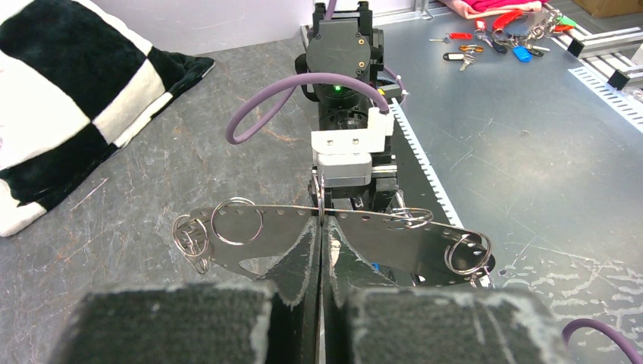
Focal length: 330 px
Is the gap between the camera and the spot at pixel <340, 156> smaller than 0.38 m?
Yes
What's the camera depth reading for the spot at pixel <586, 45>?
0.622 m
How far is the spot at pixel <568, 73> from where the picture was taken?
0.607 m
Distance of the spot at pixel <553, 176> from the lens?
0.464 m
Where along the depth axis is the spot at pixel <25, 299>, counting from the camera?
0.404 m
